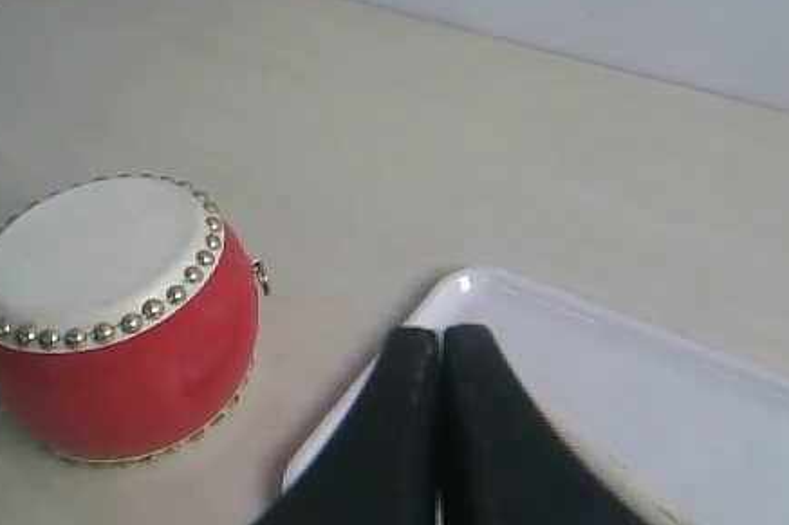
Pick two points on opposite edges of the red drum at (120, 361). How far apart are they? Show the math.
True span ≈ 14.3 cm
Edges: (114, 179), (124, 461)
Apparent span = √((124 − 114)² + (461 − 179)²) = 282 px
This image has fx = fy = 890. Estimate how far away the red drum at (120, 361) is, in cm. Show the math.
Distance = focal length × true span ÷ apparent span = 890 × 14.3 ÷ 282 = 45.1 cm
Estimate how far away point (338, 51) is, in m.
0.787
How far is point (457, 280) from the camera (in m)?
0.538
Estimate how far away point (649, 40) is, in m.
0.707
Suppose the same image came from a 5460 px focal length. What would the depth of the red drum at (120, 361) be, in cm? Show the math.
Distance = focal length × true span ÷ apparent span = 5460 × 14.3 ÷ 282 = 276.9 cm
